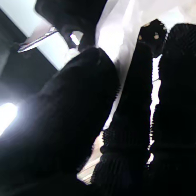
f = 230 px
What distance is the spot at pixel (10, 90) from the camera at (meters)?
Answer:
3.494 m
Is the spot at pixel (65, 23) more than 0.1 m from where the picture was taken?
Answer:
yes
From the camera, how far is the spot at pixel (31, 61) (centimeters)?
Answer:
359.2 cm
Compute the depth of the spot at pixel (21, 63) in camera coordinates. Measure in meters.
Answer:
3.588 m
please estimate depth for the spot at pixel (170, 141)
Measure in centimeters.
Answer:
10.0 cm
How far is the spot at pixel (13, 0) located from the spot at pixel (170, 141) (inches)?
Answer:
151.4 in
